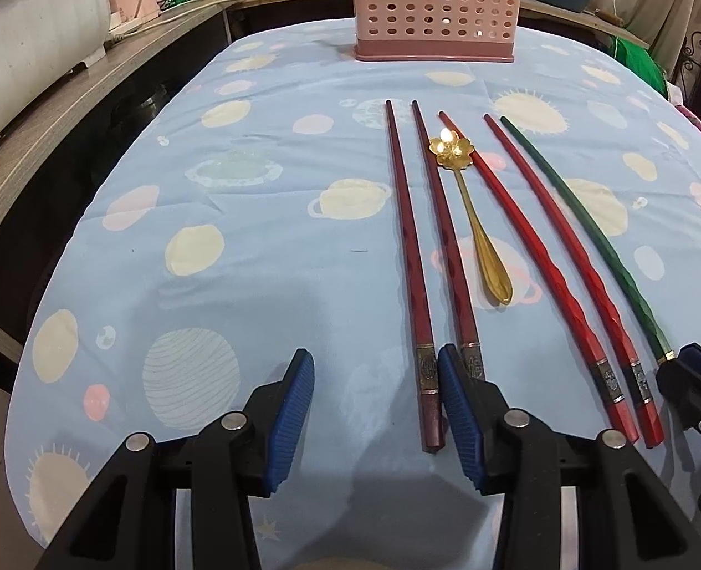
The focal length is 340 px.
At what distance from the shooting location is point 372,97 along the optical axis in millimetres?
246

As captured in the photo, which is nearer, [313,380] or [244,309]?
[313,380]

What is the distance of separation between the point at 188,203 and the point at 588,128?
0.311 meters

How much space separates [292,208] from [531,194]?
0.137 meters

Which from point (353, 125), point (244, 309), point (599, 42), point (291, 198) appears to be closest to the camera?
point (244, 309)

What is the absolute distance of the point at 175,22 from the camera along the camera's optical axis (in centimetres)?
34.8

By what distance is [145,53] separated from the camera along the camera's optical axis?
0.272 m

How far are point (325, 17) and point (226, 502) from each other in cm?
88.4

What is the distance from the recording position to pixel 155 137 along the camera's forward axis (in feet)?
0.817

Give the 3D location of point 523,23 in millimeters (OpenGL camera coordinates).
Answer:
(448, 689, -611)

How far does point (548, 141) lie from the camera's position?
0.202 m

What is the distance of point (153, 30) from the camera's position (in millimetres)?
345

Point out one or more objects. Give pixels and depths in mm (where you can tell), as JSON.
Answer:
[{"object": "gold flower spoon", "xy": [476, 216], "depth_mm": 166}, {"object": "white dish bin", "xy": [13, 51]}]

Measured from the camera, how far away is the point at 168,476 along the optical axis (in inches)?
2.63

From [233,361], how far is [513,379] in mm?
112

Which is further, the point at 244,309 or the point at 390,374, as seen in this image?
the point at 244,309

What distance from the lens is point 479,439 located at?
0.239 ft

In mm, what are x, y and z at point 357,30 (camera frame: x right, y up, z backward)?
(2, 264, -283)
